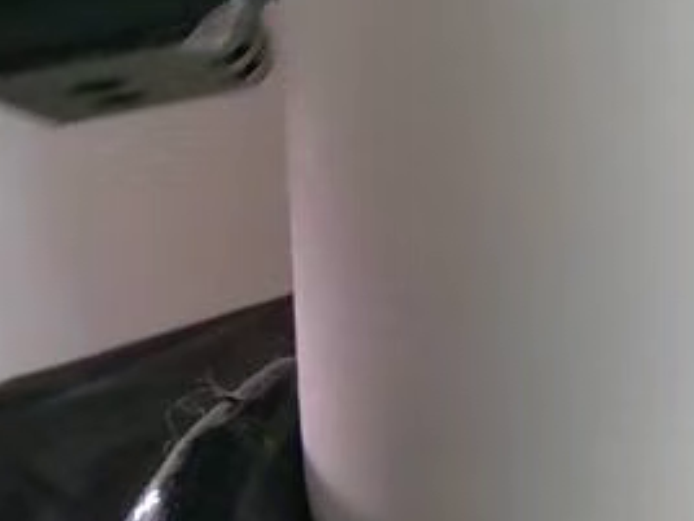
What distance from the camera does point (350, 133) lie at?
0.063m

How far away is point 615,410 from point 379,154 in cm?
2.0

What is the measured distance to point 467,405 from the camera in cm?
6.1

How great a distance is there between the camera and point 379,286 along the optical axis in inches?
2.48

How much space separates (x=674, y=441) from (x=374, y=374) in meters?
0.019

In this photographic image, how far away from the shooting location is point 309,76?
66 mm

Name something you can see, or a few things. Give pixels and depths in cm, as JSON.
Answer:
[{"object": "leg", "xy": [560, 291], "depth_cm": 5.8}]

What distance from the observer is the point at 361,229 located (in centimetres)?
6.3

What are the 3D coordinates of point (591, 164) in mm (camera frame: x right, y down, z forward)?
(13, -5, 56)

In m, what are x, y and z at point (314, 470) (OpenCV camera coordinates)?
(-0.002, 0.015, 0.072)

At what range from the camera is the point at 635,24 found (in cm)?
5.4

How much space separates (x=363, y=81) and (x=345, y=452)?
0.024 m

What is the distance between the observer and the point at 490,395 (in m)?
0.061

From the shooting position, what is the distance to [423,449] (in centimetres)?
6.4
